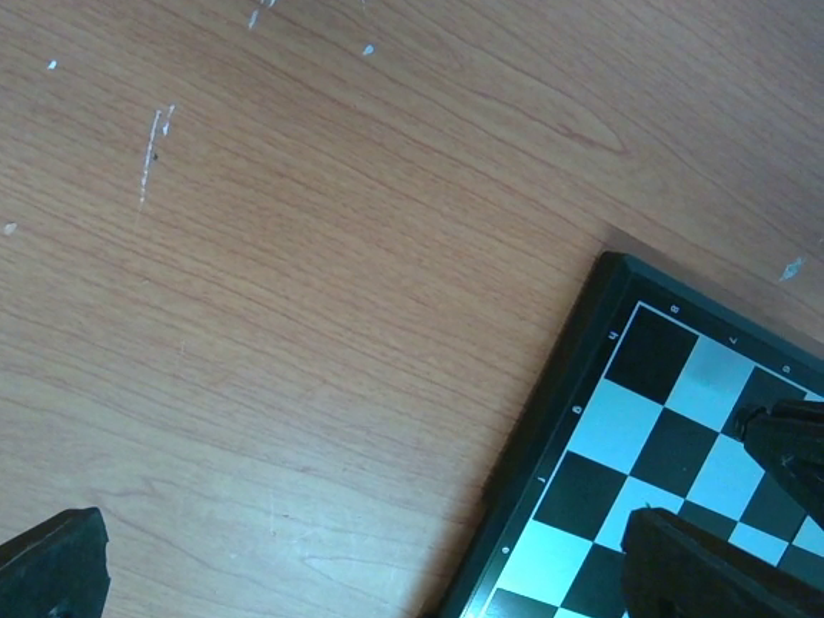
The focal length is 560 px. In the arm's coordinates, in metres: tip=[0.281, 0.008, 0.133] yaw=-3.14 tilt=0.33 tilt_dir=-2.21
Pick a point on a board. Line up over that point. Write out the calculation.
Board: at (625, 428)
Where the gripper would land: (300, 380)
Gap right in the image: about 0.129 m
Gap up in the image: about -0.021 m
Image right, in the arm's axes = (cos(yaw), sin(yaw)) = (cos(-3.14), sin(-3.14)) = (-1.000, -0.002)
Image up, in the arm's axes = (-sin(yaw), cos(yaw)) = (0.002, -1.000)
Move = gap right * image right + gap up * image up = 0.129 * (-1.000, -0.002) + (-0.021) * (0.002, -1.000) = (-0.129, 0.021) m
New position = tip + move = (0.281, 0.008) + (-0.129, 0.021) = (0.152, 0.029) m
Distance to move = sqrt((-0.129)^2 + 0.021^2) = 0.131 m
Already lined up (within 0.02 m)? 0.131 >= 0.02, so no
